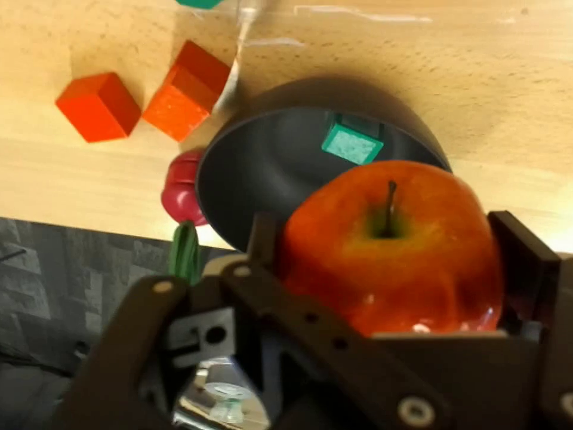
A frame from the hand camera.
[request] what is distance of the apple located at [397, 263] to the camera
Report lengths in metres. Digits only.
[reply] 0.122
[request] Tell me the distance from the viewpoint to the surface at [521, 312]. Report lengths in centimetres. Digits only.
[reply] 13.1
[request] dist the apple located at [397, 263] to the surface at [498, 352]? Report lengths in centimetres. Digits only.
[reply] 3.9
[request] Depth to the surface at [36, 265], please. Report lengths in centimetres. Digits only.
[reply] 250.5
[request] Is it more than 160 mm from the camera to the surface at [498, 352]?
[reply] No
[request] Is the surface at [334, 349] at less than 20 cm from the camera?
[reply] Yes
